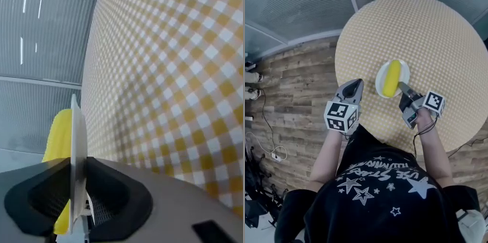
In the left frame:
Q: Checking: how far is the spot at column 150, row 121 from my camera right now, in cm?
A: Maybe 14.7 cm.
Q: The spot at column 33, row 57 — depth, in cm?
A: Roughly 49.9 cm from the viewpoint.
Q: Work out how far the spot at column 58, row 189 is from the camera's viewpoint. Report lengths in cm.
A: I'd estimate 7.3 cm.
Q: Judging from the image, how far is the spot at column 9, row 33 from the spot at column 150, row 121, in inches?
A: Around 35.1 in.
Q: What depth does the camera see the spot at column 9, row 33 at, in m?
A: 0.317 m from the camera.
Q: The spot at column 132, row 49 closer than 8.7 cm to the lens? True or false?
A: False
